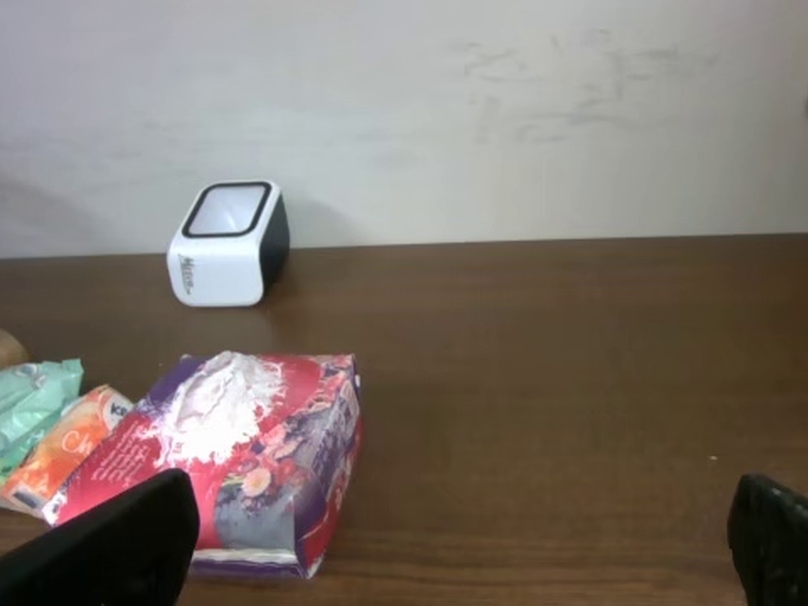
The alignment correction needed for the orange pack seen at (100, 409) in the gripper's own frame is 210 millimetres left and 117 millimetres down.
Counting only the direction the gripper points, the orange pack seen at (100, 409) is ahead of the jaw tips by 187 millimetres.
